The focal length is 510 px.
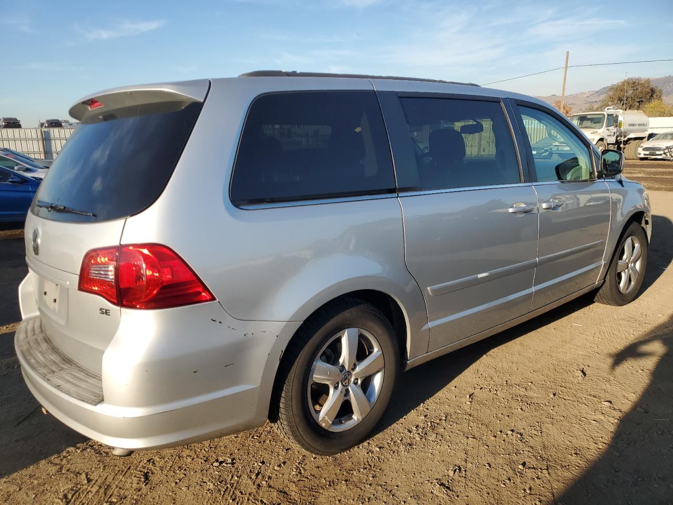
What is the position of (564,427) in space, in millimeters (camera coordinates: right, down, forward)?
(1249, 959, 2762)

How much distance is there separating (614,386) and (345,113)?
7.85 ft

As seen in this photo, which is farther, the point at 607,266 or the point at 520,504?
the point at 607,266

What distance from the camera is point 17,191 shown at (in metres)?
8.67

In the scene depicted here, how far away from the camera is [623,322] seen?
425cm

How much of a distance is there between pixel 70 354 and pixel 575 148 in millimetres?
3773

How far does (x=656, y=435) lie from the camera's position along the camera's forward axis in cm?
266

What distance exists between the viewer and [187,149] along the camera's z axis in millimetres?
2023

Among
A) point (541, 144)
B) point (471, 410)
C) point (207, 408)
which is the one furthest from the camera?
point (541, 144)

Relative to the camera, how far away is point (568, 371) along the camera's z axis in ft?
11.2

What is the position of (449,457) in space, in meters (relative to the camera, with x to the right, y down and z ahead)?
(0.57, 1.03, 2.54)

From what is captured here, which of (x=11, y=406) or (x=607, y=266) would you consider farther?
(x=607, y=266)

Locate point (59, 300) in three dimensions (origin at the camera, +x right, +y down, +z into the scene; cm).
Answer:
(-121, 21, 221)

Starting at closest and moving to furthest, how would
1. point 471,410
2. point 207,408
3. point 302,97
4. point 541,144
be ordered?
point 207,408 < point 302,97 < point 471,410 < point 541,144

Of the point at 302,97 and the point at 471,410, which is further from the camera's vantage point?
the point at 471,410

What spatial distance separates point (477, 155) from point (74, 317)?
8.06 feet

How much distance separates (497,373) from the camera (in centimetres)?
341

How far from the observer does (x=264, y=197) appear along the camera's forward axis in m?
2.18

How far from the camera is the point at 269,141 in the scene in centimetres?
226

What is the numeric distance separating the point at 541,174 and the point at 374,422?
2120 mm

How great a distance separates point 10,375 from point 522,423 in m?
3.30

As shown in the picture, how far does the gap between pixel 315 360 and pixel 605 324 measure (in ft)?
9.88

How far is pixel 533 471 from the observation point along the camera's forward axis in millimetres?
2426
